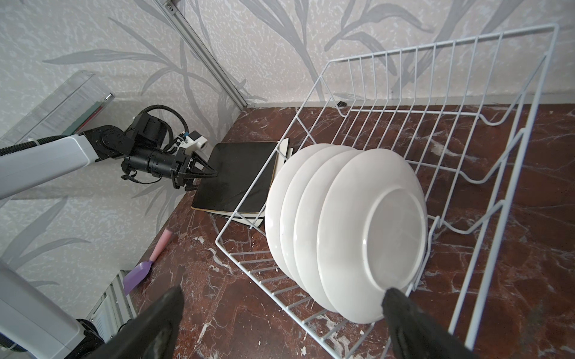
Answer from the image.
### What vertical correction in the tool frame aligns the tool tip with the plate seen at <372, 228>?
Shift 0.046 m down.

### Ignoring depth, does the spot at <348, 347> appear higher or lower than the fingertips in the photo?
In the photo, the spot at <348, 347> appears lower than the fingertips.

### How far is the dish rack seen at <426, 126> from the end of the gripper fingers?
About 0.444 m straight-line.

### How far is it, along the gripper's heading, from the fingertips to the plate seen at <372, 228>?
Close to 0.101 m.

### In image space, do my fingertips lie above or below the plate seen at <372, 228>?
In the picture, the fingertips are below the plate seen at <372, 228>.

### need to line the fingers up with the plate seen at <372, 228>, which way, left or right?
I'm going with right.

